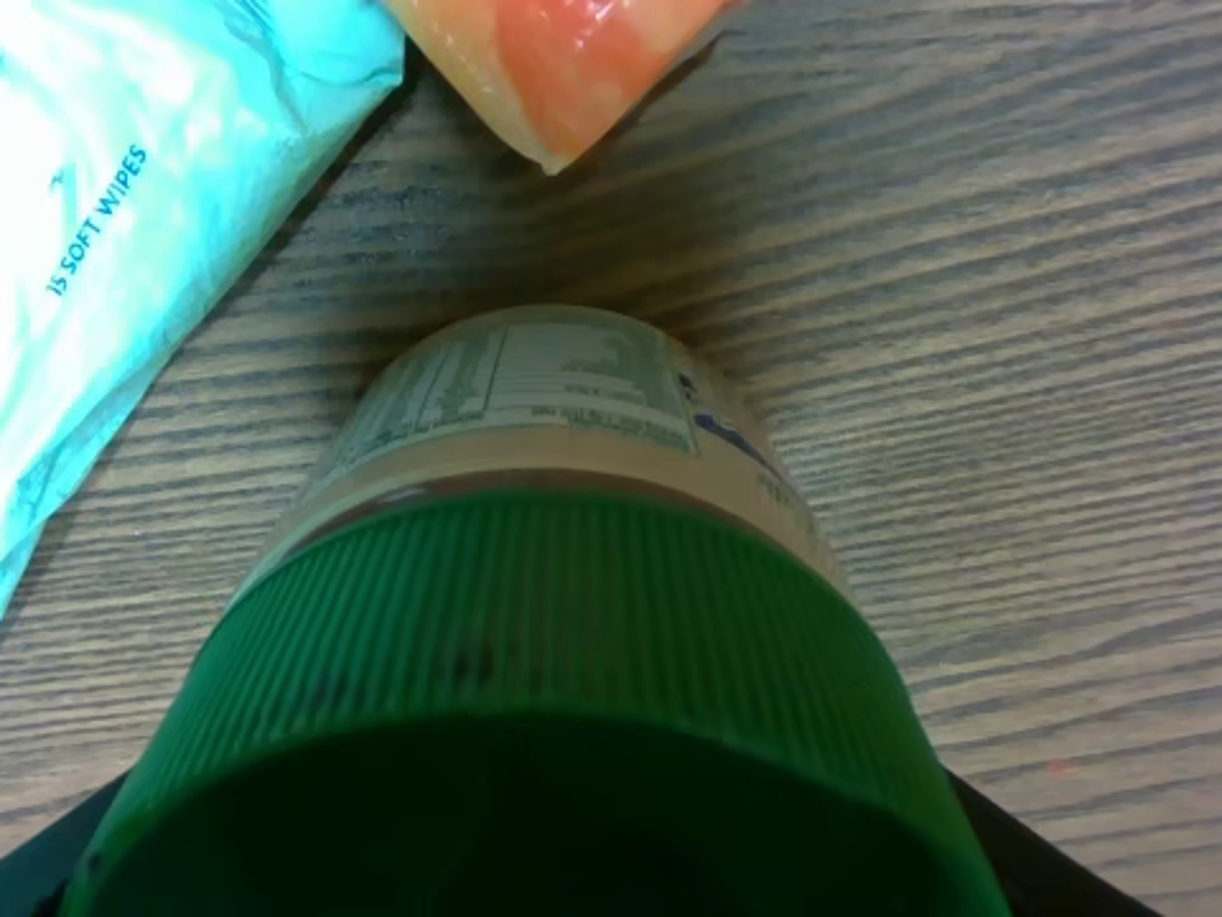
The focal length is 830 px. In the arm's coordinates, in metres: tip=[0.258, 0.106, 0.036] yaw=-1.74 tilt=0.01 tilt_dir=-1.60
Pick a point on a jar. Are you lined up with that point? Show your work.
Jar: pixel (556, 436)
Spot straight below the gripper: (549, 550)
Gap right in the image ≈ 0.000 m
Gap up in the image ≈ 0.042 m
Image right, in the arm's axes = (cos(yaw), sin(yaw)) = (cos(-1.74), sin(-1.74)) = (-0.168, -0.986)
Image up, in the arm's axes = (-sin(yaw), cos(yaw)) = (0.986, -0.168)
Move = gap right · image right + gap up · image up = 0.000 · (-0.168, -0.986) + 0.042 · (0.986, -0.168) = (0.041, -0.007) m
New position = tip + move = (0.258, 0.106) + (0.041, -0.007) = (0.299, 0.099) m
Length of the move = √(0.041² + (-0.007)²) = 0.042 m
Lined up (within 0.02 m)? 0.042 ≥ 0.02, so no
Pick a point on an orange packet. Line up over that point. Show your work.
Orange packet: pixel (556, 62)
Spot straight below the gripper: (549, 550)
Gap right in the image ≈ 0.001 m
Gap up in the image ≈ 0.072 m
Image right, in the arm's axes = (cos(yaw), sin(yaw)) = (cos(-1.74), sin(-1.74)) = (-0.168, -0.986)
Image up, in the arm's axes = (-sin(yaw), cos(yaw)) = (0.986, -0.168)
Move = gap right · image right + gap up · image up = 0.001 · (-0.168, -0.986) + 0.072 · (0.986, -0.168) = (0.071, -0.013) m
New position = tip + move = (0.258, 0.106) + (0.071, -0.013) = (0.329, 0.093) m
Length of the move = √(0.071² + (-0.013)²) = 0.072 m
Lined up before moving (within 0.02 m)? 0.072 ≥ 0.02, so no
